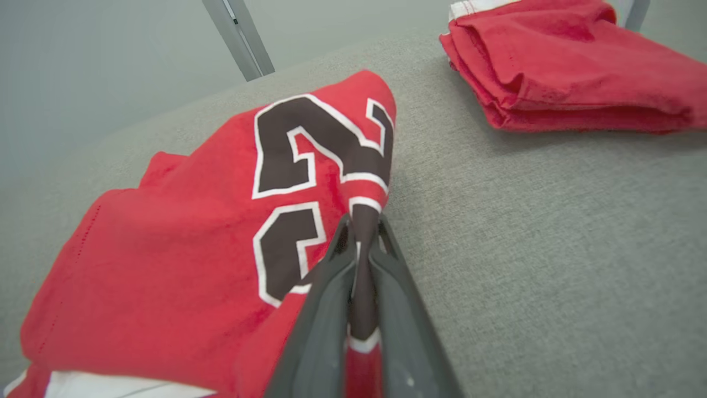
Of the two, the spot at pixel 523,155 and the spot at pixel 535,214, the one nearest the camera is the spot at pixel 535,214.
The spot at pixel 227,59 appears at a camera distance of 24.0 inches.
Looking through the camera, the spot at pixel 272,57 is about 24.9 inches away.
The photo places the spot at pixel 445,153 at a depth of 7.2 inches.
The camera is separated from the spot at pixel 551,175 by 6.0 inches.
